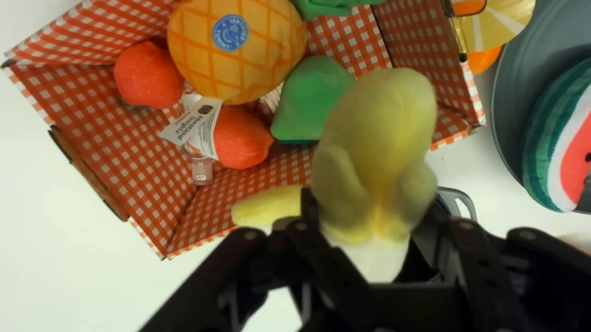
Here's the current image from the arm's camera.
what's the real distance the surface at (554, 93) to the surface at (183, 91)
309 mm

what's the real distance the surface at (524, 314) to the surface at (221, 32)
205 mm

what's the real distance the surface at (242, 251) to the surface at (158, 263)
354 mm

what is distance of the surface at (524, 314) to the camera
76 mm

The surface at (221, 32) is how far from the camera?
212 mm

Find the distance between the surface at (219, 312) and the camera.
87 mm

